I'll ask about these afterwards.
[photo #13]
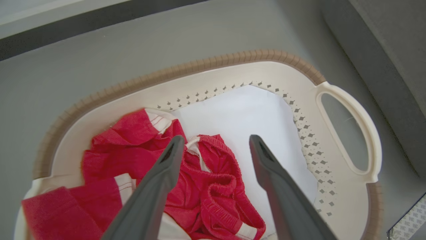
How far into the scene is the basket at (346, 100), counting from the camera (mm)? About 159 millimeters
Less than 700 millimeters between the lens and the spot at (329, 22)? Yes
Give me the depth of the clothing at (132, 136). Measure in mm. About 191 millimeters
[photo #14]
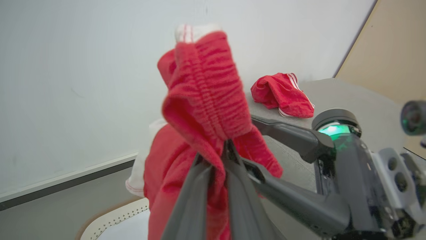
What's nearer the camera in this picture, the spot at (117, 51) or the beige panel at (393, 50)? The spot at (117, 51)
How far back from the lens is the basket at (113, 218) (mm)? About 415 millimeters
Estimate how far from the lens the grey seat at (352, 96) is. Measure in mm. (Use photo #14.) About 755 millimeters
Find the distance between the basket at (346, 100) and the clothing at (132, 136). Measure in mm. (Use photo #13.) About 234 millimeters
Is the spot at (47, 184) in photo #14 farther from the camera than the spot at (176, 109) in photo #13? Yes
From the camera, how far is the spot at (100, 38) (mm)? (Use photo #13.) About 331 millimeters
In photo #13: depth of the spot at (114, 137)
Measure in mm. About 182 millimeters
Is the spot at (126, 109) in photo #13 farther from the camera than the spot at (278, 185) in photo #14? Yes
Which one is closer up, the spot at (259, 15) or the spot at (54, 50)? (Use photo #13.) The spot at (54, 50)
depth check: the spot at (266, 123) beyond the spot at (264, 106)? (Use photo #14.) No
